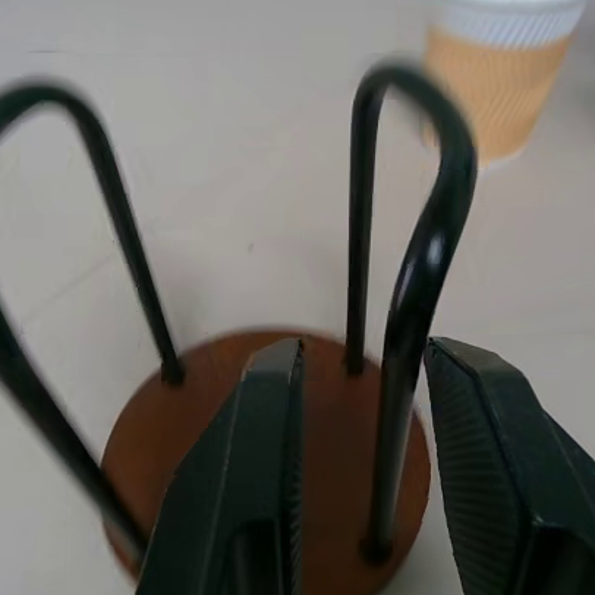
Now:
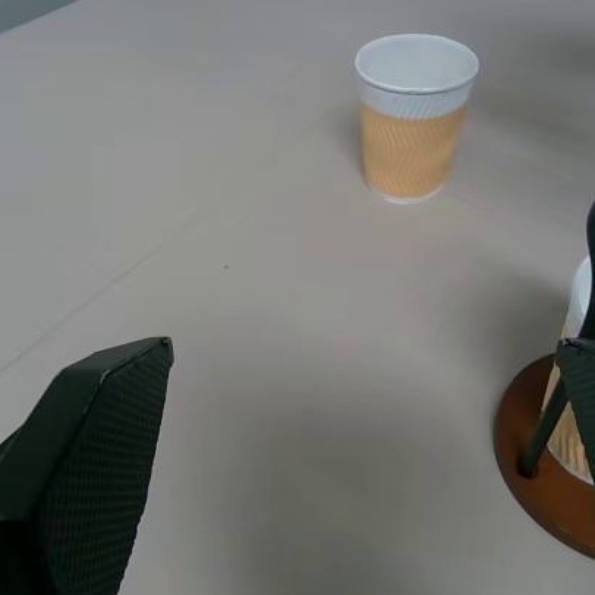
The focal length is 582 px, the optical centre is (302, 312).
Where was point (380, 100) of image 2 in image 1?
[463, 22]
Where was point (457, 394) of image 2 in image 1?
out of view
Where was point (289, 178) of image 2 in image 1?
[324, 139]
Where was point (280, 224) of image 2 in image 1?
[319, 197]
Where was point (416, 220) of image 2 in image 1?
[498, 190]
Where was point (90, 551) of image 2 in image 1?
on the gripper
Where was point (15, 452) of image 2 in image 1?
on the gripper
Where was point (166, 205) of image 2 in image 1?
[166, 174]
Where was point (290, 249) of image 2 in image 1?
[336, 228]
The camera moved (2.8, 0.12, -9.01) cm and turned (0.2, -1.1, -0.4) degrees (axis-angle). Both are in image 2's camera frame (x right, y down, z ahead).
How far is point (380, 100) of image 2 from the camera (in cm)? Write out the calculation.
In image 1: (463, 22)
Lens distortion: small
Corrected for the turn = (463, 22) rotated by (-0.2, 1.1, 0.4) degrees = (477, 24)
Shift in x = 477 − 380 = 97 px
Pixels from centre = 477 − 302 = 175 px
Depth = (focal length × move right − pixels from centre × move ahead) / shift = (582 × 2.8 − 175 × (-9.01)) / 97 = (1629.6 − (-1576.75)) / 97 = 3206.35 / 97 = 33.1 cm
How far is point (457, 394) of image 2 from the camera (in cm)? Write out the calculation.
In image 1: out of view, so can't triangulate
Depth by eye ≈ 28.1 cm
